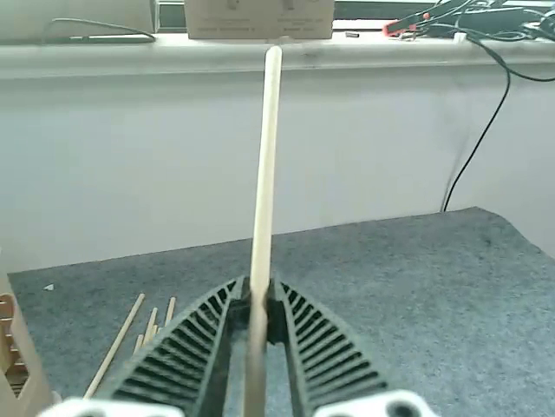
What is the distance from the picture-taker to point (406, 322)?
43.6 centimetres

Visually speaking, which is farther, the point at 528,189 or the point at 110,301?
the point at 528,189

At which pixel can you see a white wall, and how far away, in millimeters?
[173, 156], 507 millimeters

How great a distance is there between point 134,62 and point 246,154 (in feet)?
0.57

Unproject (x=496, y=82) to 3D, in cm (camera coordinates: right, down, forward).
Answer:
(31.2, -18.8, 58.6)

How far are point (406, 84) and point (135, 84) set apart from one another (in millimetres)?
354

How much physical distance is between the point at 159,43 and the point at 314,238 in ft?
1.08

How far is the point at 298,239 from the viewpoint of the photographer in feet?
1.93

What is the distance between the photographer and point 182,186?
527 millimetres

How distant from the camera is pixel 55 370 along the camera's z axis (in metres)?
0.37

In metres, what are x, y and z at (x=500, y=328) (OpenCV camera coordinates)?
(0.234, 0.131, 0.430)

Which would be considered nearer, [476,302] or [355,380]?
[355,380]

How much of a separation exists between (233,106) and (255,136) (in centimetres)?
5.0

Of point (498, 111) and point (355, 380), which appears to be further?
point (498, 111)

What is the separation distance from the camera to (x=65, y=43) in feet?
1.34

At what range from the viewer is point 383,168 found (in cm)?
60.2

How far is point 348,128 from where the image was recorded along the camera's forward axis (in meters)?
0.55

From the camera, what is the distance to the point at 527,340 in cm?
41.7
